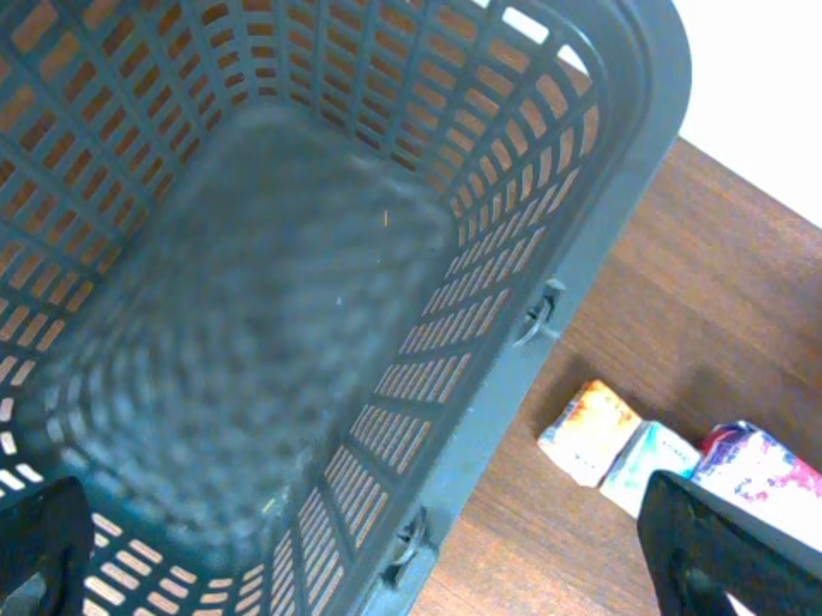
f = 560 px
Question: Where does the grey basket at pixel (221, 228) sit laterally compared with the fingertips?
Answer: left by 12.5 centimeters

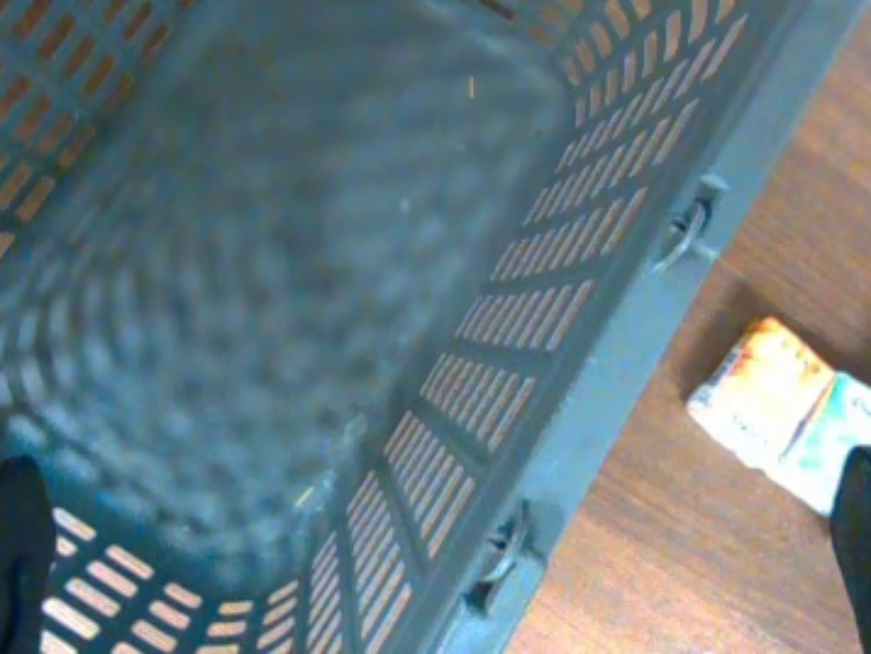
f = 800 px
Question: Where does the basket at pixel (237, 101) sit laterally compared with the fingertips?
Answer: left by 12.9 centimeters

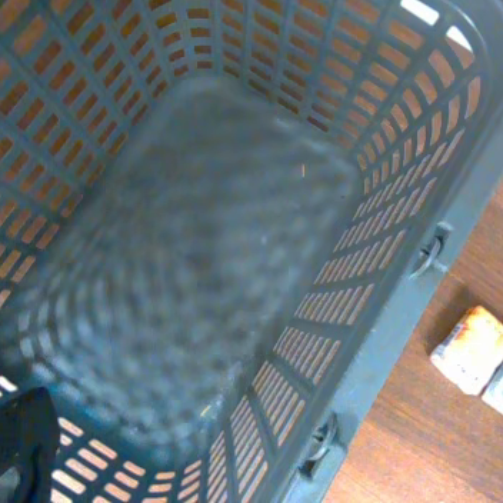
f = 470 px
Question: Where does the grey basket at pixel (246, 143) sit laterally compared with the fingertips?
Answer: left by 4.5 centimeters

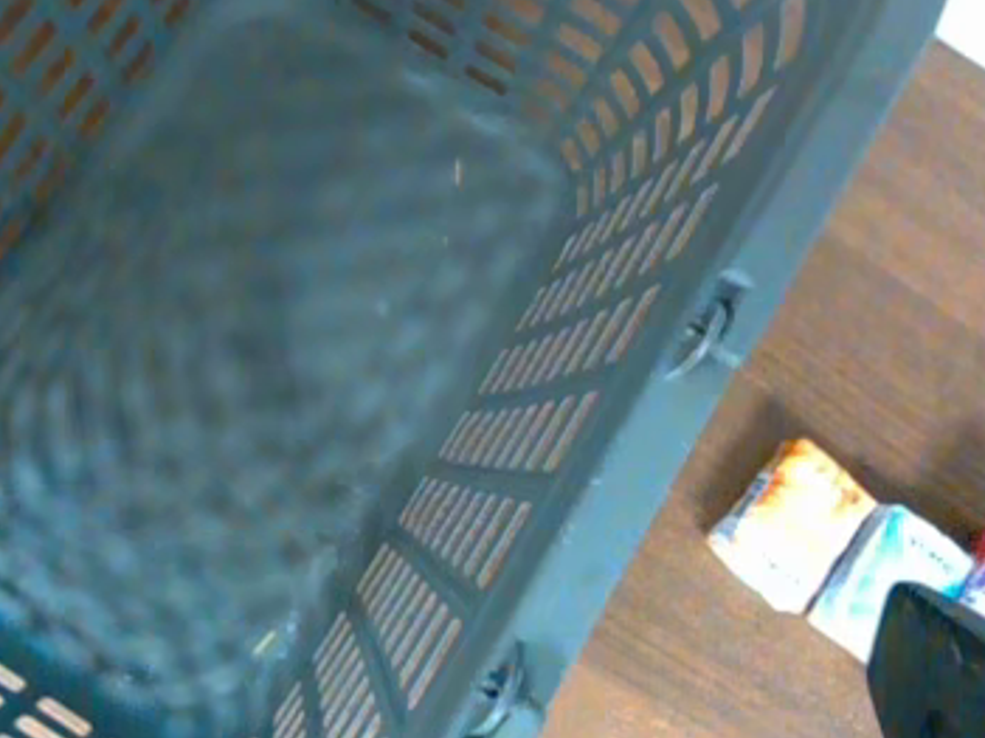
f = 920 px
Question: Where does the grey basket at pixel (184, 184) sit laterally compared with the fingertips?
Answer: left by 12.6 centimeters

